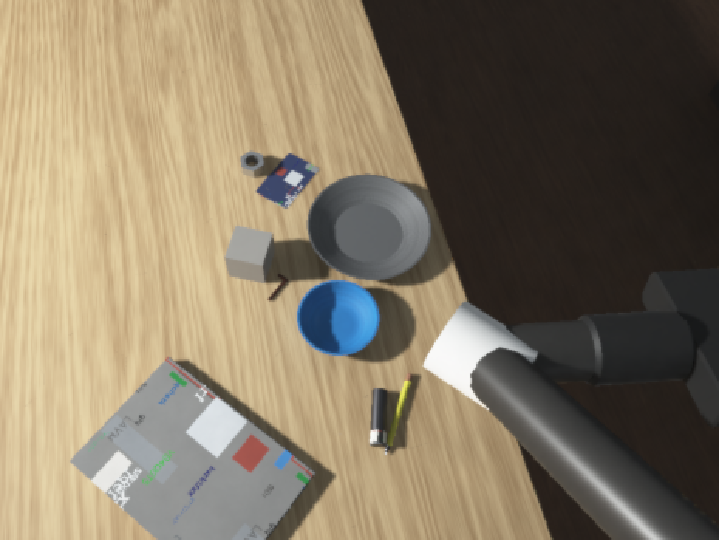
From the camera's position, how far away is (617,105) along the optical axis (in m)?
2.132

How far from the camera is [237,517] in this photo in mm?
691

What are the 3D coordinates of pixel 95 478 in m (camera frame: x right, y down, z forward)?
(-0.286, 0.226, 0.700)

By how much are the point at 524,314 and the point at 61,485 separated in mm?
1295

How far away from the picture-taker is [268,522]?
0.691 m

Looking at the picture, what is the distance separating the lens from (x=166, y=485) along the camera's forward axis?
0.702 m

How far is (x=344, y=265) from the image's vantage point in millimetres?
844

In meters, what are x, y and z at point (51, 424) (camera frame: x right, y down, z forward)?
(-0.352, 0.177, 0.738)

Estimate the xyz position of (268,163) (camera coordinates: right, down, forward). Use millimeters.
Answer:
(-134, -157, 934)

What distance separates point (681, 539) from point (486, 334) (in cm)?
15.7

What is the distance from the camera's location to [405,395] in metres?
0.774

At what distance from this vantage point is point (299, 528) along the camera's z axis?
703 millimetres

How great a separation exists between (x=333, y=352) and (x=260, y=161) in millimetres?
306

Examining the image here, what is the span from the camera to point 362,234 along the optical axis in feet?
2.891

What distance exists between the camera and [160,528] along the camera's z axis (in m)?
0.681
